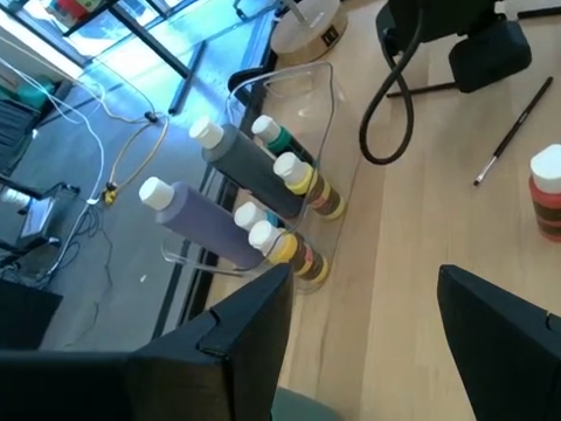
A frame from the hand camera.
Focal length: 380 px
**Question:** Compute the distance from the fingertips to the white cap @ (555, 161).
**Answer:** 202 millimetres

**Question:** Which direction and how far sideways to align the fingertips with the lilac bottle?
**Answer:** 154 millimetres to the left

**Question:** What depth would a depth sensor at the camera report for the lilac bottle?
**Answer:** 385 millimetres

